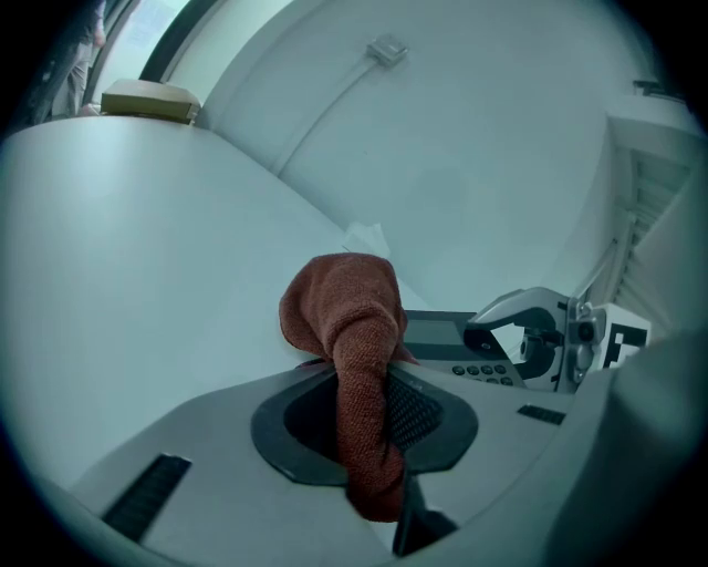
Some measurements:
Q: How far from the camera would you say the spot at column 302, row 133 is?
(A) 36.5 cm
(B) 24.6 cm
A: (A) 36.5 cm
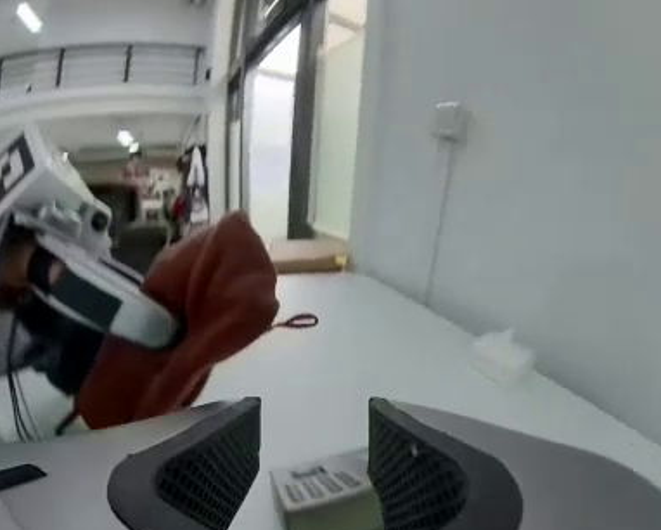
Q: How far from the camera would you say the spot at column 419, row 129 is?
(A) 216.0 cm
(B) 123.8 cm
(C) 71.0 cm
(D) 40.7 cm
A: (C) 71.0 cm
